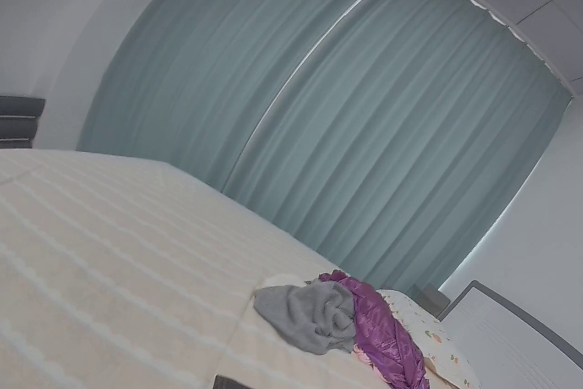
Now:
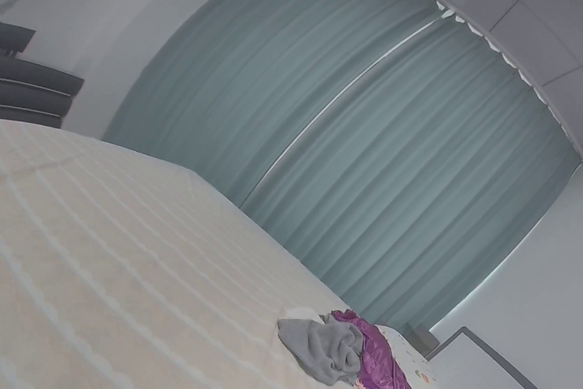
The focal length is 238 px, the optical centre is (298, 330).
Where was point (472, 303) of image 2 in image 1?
[480, 254]
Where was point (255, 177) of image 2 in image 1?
[232, 157]
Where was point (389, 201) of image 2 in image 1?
[376, 159]
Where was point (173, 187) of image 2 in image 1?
[141, 178]
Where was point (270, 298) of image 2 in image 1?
[247, 270]
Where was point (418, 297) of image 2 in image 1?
[422, 256]
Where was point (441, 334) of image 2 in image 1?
[451, 291]
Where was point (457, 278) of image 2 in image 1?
[460, 231]
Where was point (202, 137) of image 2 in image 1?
[172, 128]
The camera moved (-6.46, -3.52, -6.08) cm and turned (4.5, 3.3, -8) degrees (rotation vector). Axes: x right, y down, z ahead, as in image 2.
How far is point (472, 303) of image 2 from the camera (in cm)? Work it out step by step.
Match in image 1: (480, 254)
Lens distortion: too large to triangulate
Estimated depth ≈ 150.4 cm
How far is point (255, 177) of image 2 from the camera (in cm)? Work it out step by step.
Match in image 1: (232, 157)
Lens distortion: too large to triangulate
Estimated depth ≈ 147.6 cm
